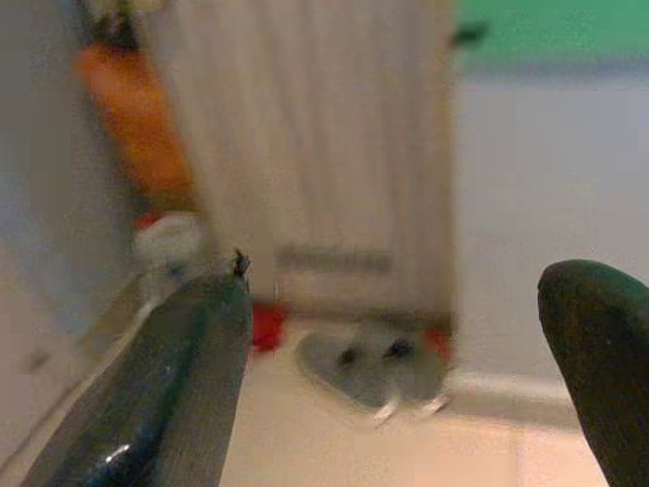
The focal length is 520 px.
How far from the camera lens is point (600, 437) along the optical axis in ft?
0.259

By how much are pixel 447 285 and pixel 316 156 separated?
0.348m

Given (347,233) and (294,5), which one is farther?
(347,233)

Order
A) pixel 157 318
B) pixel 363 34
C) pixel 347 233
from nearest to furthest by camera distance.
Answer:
pixel 157 318
pixel 363 34
pixel 347 233

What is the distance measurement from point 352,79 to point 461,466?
26.06 inches

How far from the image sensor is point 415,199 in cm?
89.7

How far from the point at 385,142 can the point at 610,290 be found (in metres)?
0.806

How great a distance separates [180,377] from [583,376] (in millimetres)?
64

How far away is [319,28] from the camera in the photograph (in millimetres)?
806

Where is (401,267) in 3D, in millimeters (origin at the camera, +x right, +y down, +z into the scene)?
(152, 48, 995)

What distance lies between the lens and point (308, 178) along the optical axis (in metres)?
0.954

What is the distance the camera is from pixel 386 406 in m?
0.935

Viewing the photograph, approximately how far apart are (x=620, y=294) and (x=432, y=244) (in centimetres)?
87.4

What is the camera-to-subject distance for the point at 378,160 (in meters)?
0.883

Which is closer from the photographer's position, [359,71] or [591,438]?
[591,438]

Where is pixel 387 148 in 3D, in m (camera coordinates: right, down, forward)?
(0.109, -0.160, 0.868)

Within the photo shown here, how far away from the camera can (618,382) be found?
0.074 metres

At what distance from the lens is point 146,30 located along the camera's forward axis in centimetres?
89.9

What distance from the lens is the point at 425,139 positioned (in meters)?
0.836

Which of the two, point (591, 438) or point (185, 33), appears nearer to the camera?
point (591, 438)

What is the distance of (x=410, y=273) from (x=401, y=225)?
0.112 meters

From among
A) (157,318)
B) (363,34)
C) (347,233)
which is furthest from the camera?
(347,233)

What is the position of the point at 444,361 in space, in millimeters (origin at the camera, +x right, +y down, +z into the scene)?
(228, 224, 961)
